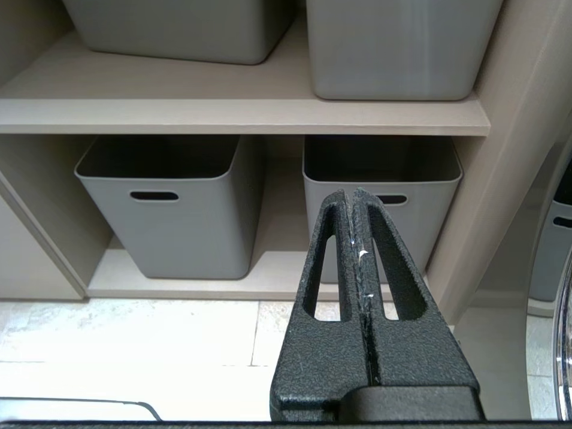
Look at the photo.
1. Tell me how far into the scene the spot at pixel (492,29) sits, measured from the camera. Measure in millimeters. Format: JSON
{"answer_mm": 485}
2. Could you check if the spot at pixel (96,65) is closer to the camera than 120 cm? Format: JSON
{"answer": true}
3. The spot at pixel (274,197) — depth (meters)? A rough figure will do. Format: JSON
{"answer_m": 1.01}
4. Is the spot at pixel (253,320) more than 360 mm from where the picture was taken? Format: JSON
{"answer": true}
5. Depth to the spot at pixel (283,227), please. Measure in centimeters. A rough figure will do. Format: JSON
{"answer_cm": 94}
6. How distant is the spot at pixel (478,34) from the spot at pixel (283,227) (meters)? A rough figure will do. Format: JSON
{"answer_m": 0.60}
